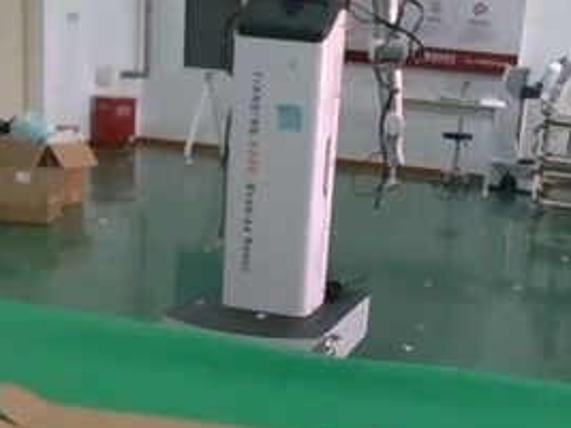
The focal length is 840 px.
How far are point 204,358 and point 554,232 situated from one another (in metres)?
4.832

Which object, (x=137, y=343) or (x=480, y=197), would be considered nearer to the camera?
(x=137, y=343)

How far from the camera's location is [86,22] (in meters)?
7.061

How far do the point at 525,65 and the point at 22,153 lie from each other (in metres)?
3.657

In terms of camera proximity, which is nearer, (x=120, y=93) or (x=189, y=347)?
(x=189, y=347)

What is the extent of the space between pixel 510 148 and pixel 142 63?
3.230m

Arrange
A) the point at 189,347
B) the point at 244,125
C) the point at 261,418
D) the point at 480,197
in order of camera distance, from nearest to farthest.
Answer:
the point at 261,418 < the point at 189,347 < the point at 244,125 < the point at 480,197

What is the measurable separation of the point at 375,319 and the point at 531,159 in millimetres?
3189

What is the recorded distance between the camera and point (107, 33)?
7263 millimetres

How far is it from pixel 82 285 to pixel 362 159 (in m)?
3.047

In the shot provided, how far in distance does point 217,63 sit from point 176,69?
523mm

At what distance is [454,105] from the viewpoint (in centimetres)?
660.1

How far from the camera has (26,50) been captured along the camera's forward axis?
21.921 feet

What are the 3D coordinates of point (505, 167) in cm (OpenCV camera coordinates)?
(169.1, -35.5, 635.2)

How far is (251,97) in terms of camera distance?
2.568 meters

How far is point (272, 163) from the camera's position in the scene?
257.4 cm

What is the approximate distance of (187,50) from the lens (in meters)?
7.140

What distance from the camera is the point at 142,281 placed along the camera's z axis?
3948mm

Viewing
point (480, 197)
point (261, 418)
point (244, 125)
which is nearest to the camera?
point (261, 418)

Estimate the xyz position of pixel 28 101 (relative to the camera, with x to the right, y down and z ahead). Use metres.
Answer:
(-1.880, -0.813, 6.711)

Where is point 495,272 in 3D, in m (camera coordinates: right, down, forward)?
(1.104, 0.307, 4.321)

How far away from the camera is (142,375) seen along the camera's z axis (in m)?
0.779

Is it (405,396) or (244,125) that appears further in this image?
(244,125)
